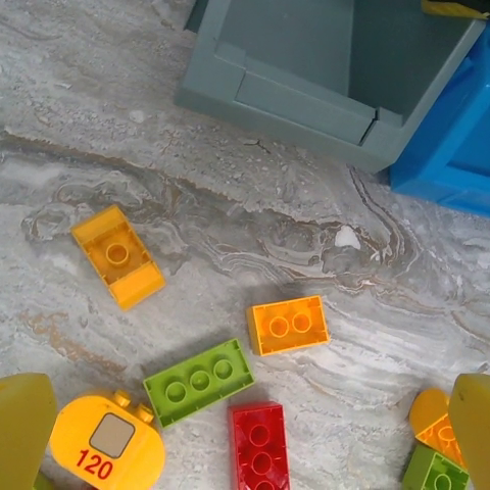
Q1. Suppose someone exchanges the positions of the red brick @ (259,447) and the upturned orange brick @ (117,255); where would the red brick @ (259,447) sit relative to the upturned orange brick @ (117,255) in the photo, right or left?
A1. Left.

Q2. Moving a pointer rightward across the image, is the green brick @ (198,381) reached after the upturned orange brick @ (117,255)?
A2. Yes.

